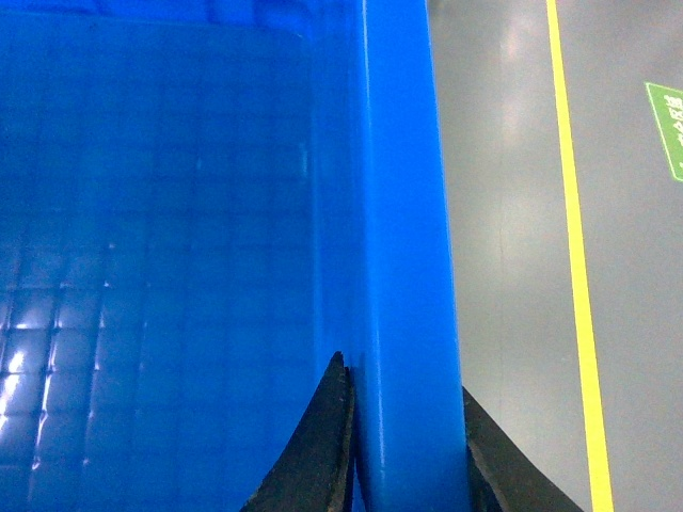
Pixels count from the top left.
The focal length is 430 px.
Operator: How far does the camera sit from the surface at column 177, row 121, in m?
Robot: 0.248 m
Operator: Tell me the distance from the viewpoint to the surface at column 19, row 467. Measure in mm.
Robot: 193 mm
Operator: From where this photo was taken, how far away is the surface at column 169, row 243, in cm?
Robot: 23.0 cm
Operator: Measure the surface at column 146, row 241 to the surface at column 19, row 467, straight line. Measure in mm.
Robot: 118 mm
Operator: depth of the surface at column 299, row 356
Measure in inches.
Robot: 8.8 in
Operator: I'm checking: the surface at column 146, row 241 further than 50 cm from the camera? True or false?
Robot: False
